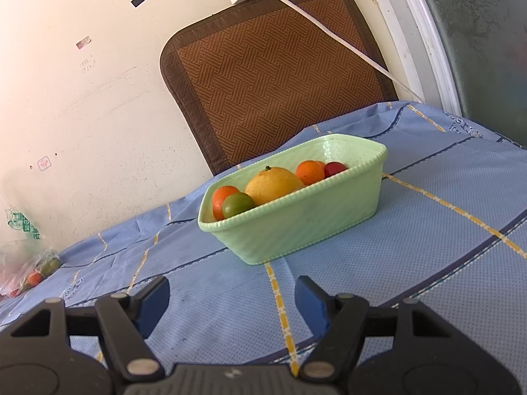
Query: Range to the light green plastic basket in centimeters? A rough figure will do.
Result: ~22 cm
